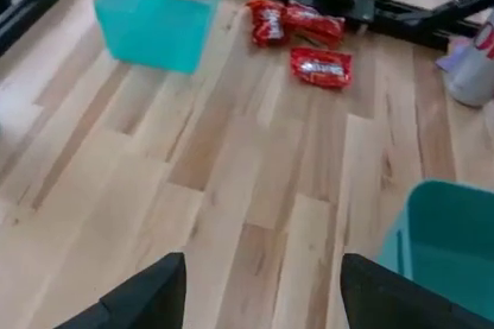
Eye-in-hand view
- A card covers exactly one half of the image, right or left. Which half must it be if the teal bin located at (163, 46) is showing?
- Right.
- Cutting the print down the middle and keeping only the left piece, would you still have most of the teal bin located at (163, 46)?
- Yes.
